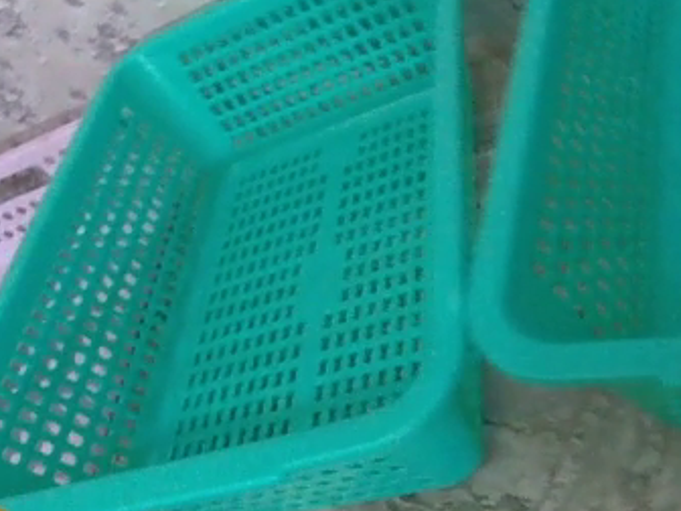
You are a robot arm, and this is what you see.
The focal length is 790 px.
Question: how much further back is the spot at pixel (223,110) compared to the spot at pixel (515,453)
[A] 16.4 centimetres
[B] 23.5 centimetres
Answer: B

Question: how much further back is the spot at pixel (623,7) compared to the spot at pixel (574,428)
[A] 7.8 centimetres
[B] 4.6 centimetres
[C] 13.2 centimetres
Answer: A

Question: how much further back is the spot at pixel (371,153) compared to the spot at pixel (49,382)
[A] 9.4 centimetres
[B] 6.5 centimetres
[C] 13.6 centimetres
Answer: A

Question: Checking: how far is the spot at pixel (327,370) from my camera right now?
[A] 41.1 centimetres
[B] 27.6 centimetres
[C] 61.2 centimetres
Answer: A

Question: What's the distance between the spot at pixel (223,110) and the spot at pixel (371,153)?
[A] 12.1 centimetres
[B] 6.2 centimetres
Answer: A

